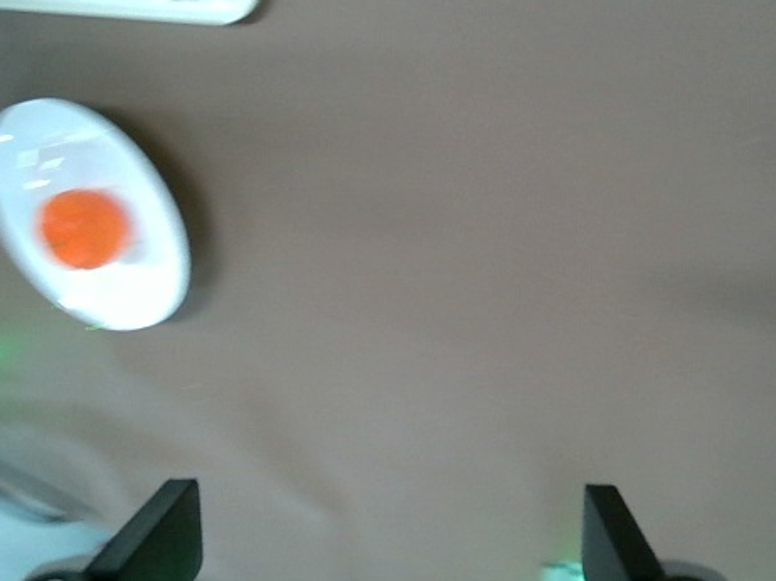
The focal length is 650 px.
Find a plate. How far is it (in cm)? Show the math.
Pixel: (127, 293)
Edge pixels: (12, 106), (157, 324)
Span in the image = sqrt((157 - 12)^2 + (324 - 106)^2) = 262 px
Physical span ≈ 23.1 cm
Depth = focal length * physical span / span in the image = 650 * 23.1 / 262 = 57.3 cm
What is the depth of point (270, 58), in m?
0.486
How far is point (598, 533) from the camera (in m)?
0.131
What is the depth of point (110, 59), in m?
0.544
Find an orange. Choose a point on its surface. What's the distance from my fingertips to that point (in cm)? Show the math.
Where the fingertips would meet: at (397, 499), depth ≈ 16.4 cm
Orange: at (85, 231), depth ≈ 57.3 cm
Forward = object depth - fingertip depth = 57.3 - 16.4 = 40.9 cm
Right of the fingertips ≈ -30.4 cm
Down from the fingertips ≈ -8.7 cm
Straight-line distance = sqrt(forward^2 + right^2 + down^2) = sqrt(40.9^2 + (-30.4)^2 + (-8.7)^2) = 51.7 cm
